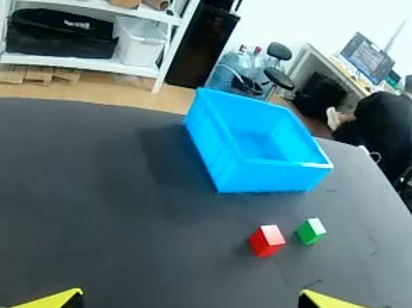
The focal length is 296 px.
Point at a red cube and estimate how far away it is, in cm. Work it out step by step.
Location: (266, 241)
Edge pixels: (251, 248), (281, 233)
Apparent span = sqrt((281 - 251)**2 + (248 - 233)**2) = 34 px
Real span ~ 4.3 cm
Depth = focal length * real span / apparent span = 296 * 4.3 / 34 = 37.4 cm
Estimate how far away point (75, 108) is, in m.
0.416
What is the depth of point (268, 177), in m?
0.426
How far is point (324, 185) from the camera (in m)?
0.575
